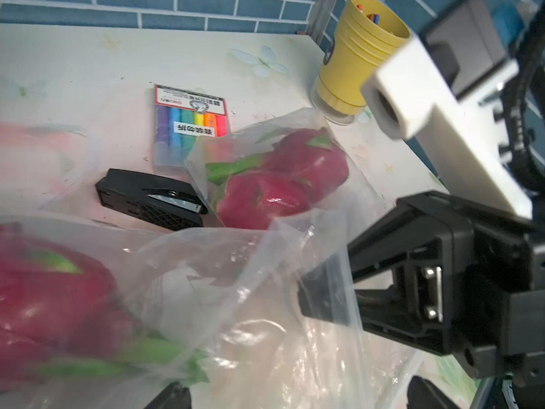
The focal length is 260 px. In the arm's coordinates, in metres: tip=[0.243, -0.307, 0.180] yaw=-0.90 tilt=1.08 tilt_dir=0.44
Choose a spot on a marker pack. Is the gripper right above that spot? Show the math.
Marker pack: at (184, 126)
Going straight down, the gripper lands at: (222, 402)
Gap right in the image: about -0.094 m
Gap up in the image: about 0.280 m
Image right, in the arm's axes = (cos(yaw), sin(yaw)) = (cos(-0.90), sin(-0.90)) = (0.622, -0.783)
Image up, in the arm's axes = (-sin(yaw), cos(yaw)) = (0.783, 0.622)
Move = gap right * image right + gap up * image up = -0.094 * (0.622, -0.783) + 0.280 * (0.783, 0.622) = (0.161, 0.248) m
New position = tip + move = (0.243, -0.307) + (0.161, 0.248) = (0.404, -0.059) m
Distance to move = sqrt(0.161^2 + 0.248^2) = 0.296 m
Lined up (within 0.02 m)? 0.296 >= 0.02, so no
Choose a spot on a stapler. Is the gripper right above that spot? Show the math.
Stapler: at (149, 202)
Going straight down, the gripper lands at: (222, 402)
Gap right in the image: about -0.098 m
Gap up in the image: about 0.153 m
Image right, in the arm's axes = (cos(yaw), sin(yaw)) = (cos(-0.90), sin(-0.90)) = (0.622, -0.783)
Image up, in the arm's axes = (-sin(yaw), cos(yaw)) = (0.783, 0.622)
Move = gap right * image right + gap up * image up = -0.098 * (0.622, -0.783) + 0.153 * (0.783, 0.622) = (0.059, 0.172) m
New position = tip + move = (0.243, -0.307) + (0.059, 0.172) = (0.302, -0.135) m
Distance to move = sqrt(0.059^2 + 0.172^2) = 0.182 m
Lined up (within 0.02 m)? 0.182 >= 0.02, so no
